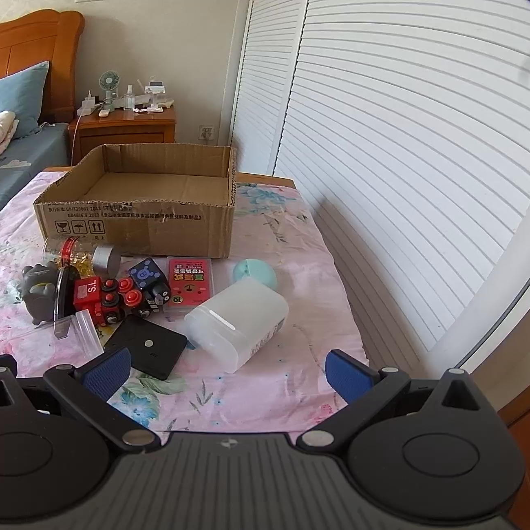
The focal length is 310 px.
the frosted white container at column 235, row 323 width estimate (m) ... 0.086
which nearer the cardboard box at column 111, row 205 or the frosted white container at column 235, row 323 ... frosted white container
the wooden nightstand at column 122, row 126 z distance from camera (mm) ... 1107
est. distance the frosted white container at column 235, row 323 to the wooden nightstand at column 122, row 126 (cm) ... 117.9
